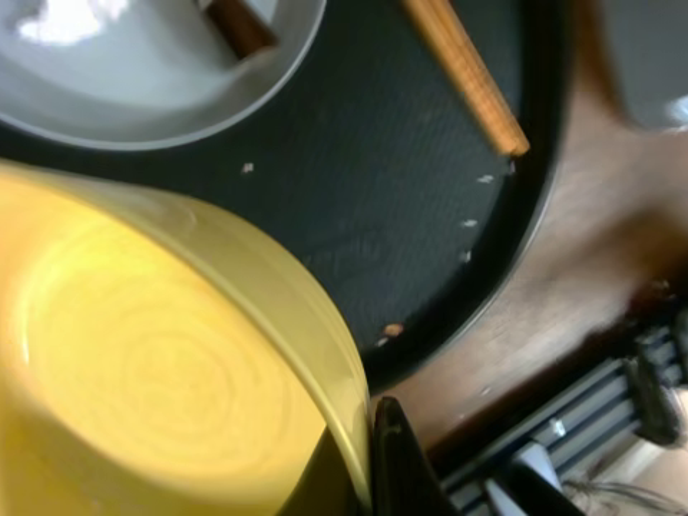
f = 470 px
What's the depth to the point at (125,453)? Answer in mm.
About 132 millimeters.
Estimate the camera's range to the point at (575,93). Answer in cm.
About 29.5 centimeters.
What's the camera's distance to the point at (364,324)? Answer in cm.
About 27.3 centimeters.
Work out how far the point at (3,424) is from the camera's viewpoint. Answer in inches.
About 4.8 inches.
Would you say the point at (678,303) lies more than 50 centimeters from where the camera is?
No.
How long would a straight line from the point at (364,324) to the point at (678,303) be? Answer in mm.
About 249 millimeters.
